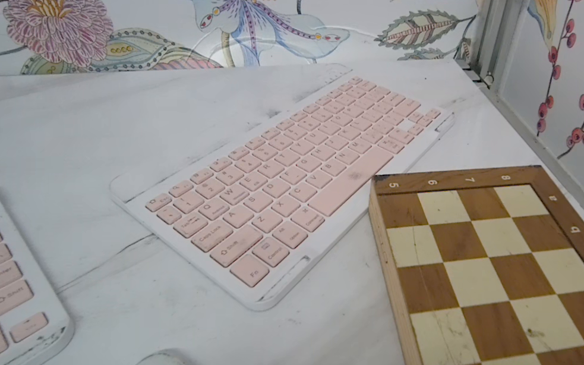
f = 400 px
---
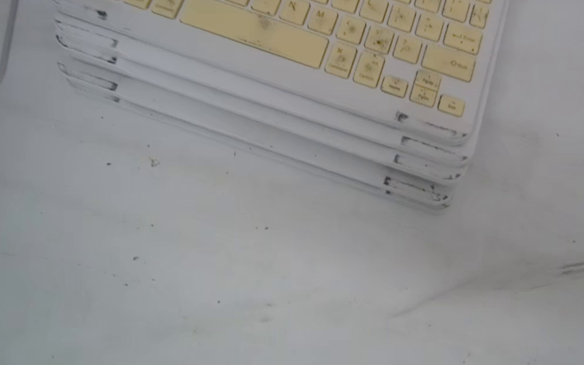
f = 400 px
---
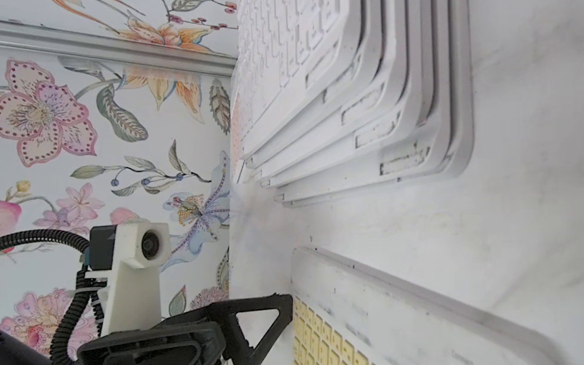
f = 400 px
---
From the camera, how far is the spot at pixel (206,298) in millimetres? 813
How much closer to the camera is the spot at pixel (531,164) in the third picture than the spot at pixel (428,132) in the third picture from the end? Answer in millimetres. 241
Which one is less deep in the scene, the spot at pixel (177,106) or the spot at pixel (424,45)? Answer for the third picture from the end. spot at pixel (177,106)
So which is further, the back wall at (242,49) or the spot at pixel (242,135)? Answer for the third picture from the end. back wall at (242,49)
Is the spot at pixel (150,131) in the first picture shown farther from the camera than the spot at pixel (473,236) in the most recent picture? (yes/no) yes
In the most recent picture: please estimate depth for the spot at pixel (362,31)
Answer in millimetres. 130
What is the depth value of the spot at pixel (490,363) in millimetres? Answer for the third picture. 104
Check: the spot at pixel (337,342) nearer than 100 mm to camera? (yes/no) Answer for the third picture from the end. no
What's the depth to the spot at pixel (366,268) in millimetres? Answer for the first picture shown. 238
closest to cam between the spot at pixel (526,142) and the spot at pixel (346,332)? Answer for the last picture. spot at pixel (526,142)
